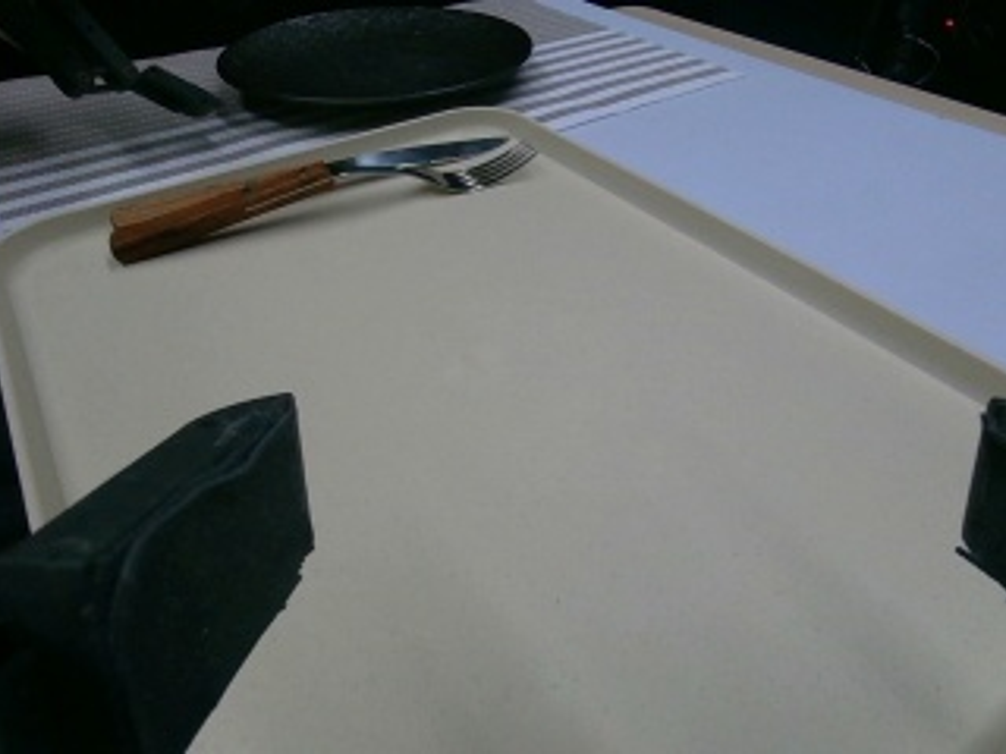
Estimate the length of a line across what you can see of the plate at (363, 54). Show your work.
True size ≈ 20.8 cm
Edge pixels: (218, 56), (526, 56)
Size in pixels = 526 - 218 = 308 px
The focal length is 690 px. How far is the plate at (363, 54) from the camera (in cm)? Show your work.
Distance = focal length · true size / size in pixels = 690 · 20.8 / 308 = 46.6 cm
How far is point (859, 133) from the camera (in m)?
0.41
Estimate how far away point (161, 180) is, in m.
0.36
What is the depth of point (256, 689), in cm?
16.2
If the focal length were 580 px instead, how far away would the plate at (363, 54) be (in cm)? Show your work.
Distance = focal length · true size / size in pixels = 580 · 20.8 / 308 = 39.2 cm
